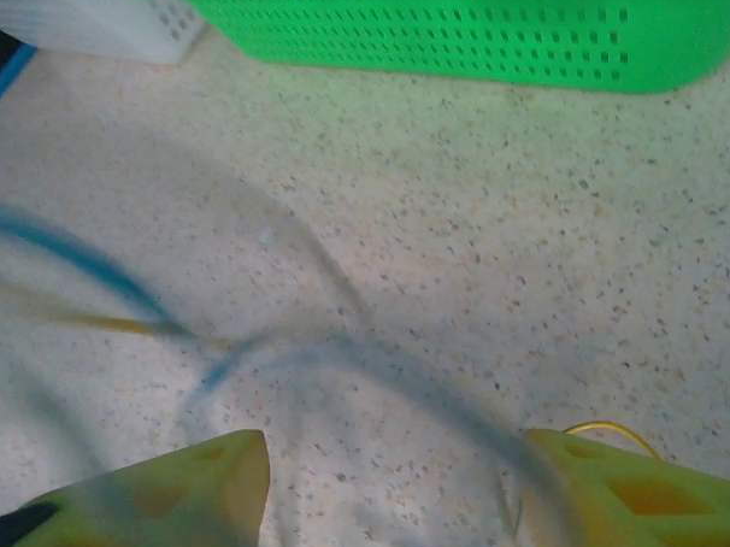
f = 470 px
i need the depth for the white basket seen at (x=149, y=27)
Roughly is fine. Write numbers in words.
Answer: thirty-five centimetres
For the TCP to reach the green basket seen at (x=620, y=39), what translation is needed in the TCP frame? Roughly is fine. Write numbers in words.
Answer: right: nine centimetres, then up: eight centimetres, then forward: thirteen centimetres
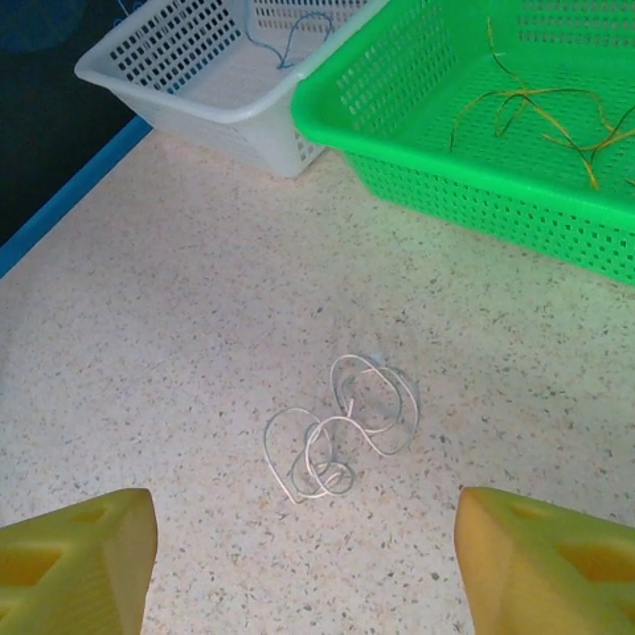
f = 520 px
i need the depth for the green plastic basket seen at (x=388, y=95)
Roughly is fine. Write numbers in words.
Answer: forty-four centimetres
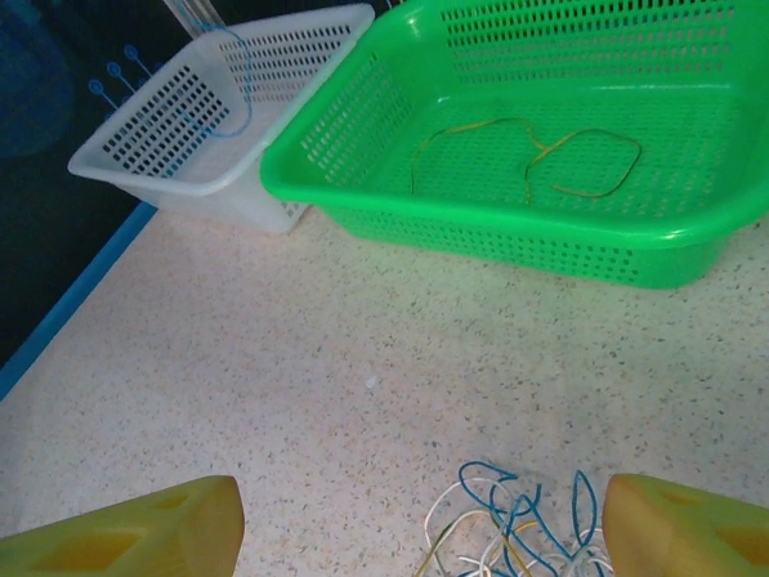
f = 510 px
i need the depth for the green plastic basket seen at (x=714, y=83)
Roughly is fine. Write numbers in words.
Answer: thirty-eight centimetres
